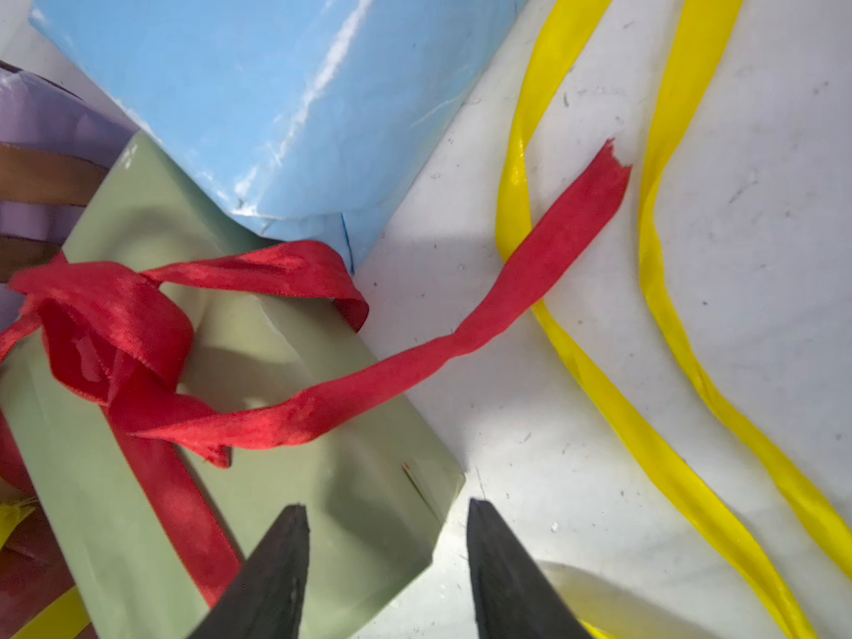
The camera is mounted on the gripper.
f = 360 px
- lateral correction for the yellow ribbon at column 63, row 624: left
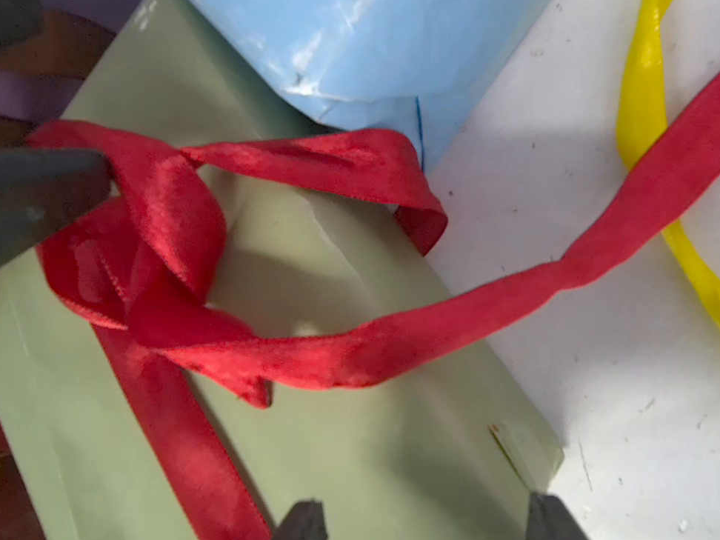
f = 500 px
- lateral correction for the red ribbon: left
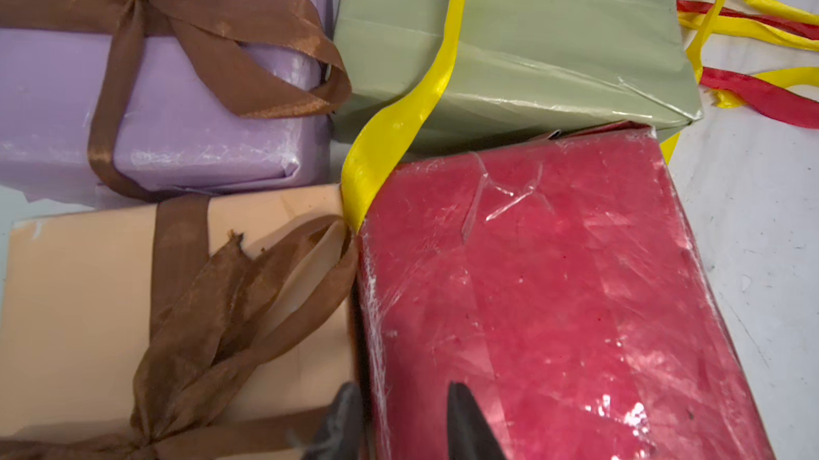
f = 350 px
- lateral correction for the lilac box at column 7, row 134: left
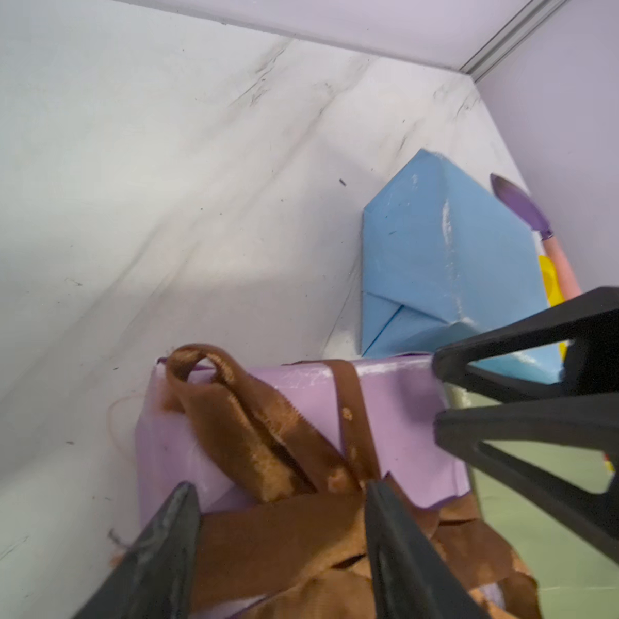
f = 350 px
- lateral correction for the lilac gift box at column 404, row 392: right
